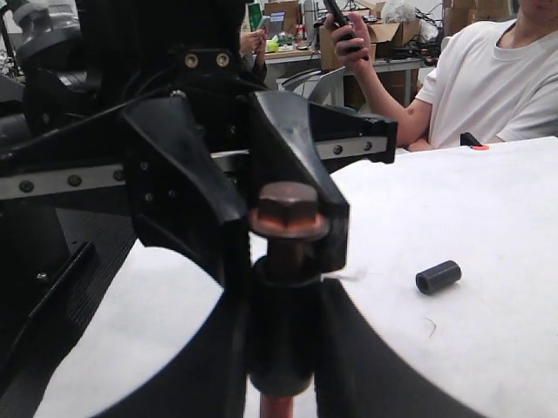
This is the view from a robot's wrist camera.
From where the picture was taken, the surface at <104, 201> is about 15.5 centimetres away.
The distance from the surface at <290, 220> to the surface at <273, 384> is 4.2 centimetres.
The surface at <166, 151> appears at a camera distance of 11.7 centimetres.
